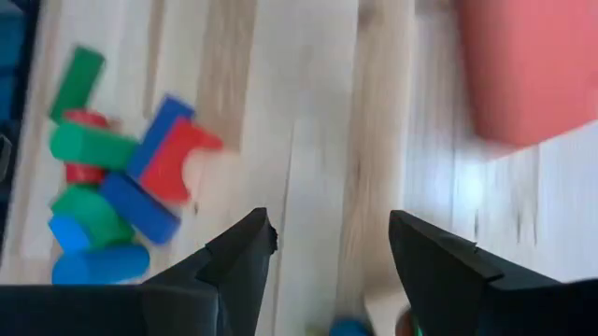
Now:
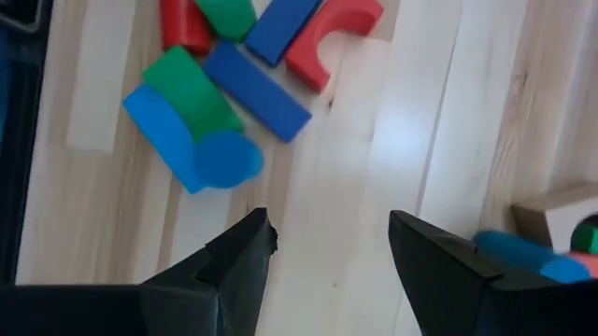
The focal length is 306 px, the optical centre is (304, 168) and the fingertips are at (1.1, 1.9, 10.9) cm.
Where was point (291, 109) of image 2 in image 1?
[164, 217]
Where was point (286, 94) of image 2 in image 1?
[159, 206]
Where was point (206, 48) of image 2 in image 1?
[98, 180]
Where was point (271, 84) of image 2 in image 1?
[146, 200]
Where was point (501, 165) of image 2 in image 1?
[347, 260]
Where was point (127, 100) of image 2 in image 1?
[51, 222]
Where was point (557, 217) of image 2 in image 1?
[376, 311]
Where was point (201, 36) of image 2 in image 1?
[95, 172]
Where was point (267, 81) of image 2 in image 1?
[143, 199]
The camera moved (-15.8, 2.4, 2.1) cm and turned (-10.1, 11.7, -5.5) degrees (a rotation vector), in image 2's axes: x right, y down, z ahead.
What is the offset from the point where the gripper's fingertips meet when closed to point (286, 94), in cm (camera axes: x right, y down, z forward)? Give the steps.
In image 1: (159, 206)
Lens distortion: small
Corrected for the turn = (159, 206) rotated by (10.1, -11.7, 5.5) degrees = (73, 134)
Disparity in x = 73 − 286 = -213 px
Pixels from centre = 73 − 304 = -231 px
Depth = (focal length × move right − pixels from centre × move ahead) ÷ disparity = (306 × (-15.8) − (-231) × 2.1) ÷ (-213) = (-4834.8 − (-485.1)) ÷ (-213) = -4349.7 ÷ (-213) = 20.4 cm
Right of the camera = (x − centre x) × depth ÷ focal length = (286 − 304) × 20.4 ÷ 306 = -1.2 cm
Down from the camera = (y − centre y) × depth ÷ focal length = (94 − 168) × 20.4 ÷ 306 = -4.9 cm
Offset = (right, down, depth) − fingertips = (-1.2, -4.9, 20.4) − (1.1, 1.9, 10.9) = (-2.3, -6.8, 9.5) cm
Between the fingers? no
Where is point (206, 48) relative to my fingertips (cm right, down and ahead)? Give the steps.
In image 1: (98, 180)
Lens distortion: small
Corrected for the turn = (98, 180) rotated by (10.1, -11.7, 5.5) degrees = (-11, 95)
Disparity in x = -11 − 206 = -217 px
Pixels from centre = -11 − 304 = -315 px
Depth = (focal length × move right − pixels from centre × move ahead) ÷ disparity = (306 × (-15.8) − (-315) × 2.1) ÷ (-217) = (-4834.8 − (-661.5)) ÷ (-217) = -4173.3 ÷ (-217) = 19.2 cm
Right of the camera = (x − centre x) × depth ÷ focal length = (206 − 304) × 19.2 ÷ 306 = -6.1 cm
Down from the camera = (y − centre y) × depth ÷ focal length = (48 − 168) × 19.2 ÷ 306 = -7.5 cm
Offset = (right, down, depth) − fingertips = (-6.1, -7.5, 19.2) − (1.1, 1.9, 10.9) = (-7.2, -9.4, 8.3) cm
Between the fingers? no
